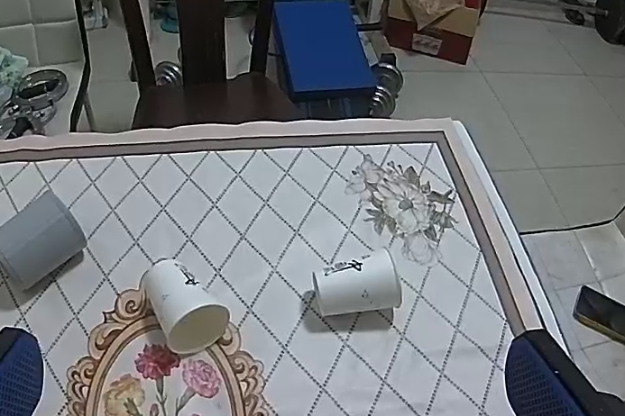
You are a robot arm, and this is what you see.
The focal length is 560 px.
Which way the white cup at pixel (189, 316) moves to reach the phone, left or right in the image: right.
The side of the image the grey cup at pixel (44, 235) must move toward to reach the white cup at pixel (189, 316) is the right.
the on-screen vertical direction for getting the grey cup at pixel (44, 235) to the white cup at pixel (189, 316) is down
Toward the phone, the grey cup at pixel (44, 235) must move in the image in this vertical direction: down.
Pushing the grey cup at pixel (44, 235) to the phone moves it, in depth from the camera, farther
